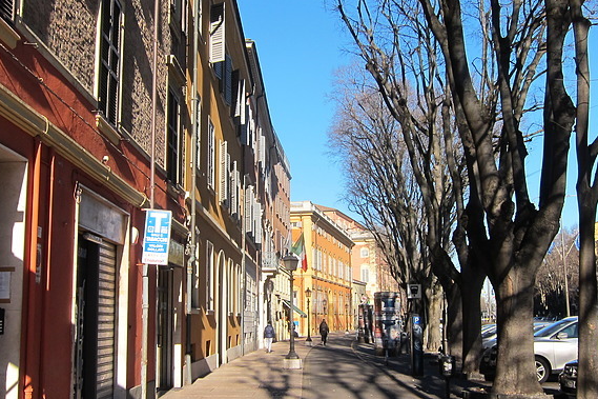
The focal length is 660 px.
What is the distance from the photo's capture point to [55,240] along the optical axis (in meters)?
7.78

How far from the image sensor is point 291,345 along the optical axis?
69.4ft

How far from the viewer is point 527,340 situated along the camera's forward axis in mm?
11780

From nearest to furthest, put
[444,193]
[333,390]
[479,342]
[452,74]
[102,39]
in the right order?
[102,39], [452,74], [333,390], [479,342], [444,193]

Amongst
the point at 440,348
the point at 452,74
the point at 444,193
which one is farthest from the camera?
the point at 440,348

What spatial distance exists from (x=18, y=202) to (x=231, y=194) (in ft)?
56.8

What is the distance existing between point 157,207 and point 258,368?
9.33 metres

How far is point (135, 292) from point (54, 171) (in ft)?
12.6

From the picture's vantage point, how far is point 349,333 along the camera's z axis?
7601 centimetres

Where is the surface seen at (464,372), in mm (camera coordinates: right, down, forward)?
(4361, 4557, 17327)

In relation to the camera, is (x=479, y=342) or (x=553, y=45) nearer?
(x=553, y=45)

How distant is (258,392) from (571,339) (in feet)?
25.9

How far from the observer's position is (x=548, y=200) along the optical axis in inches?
411

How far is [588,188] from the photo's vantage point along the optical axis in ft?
28.5

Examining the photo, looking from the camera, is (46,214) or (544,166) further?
(544,166)

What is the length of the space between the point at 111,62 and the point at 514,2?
8.04 meters

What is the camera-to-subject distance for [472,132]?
11.9m

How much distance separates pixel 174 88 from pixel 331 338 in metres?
44.2

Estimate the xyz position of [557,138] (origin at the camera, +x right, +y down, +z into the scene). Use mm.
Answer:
(3860, -909, 9874)

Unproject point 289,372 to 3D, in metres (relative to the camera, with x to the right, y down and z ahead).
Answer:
(-0.28, 5.12, 19.48)

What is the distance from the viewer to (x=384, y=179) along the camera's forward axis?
2901cm

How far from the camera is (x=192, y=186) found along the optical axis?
620 inches

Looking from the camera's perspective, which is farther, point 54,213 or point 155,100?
point 155,100
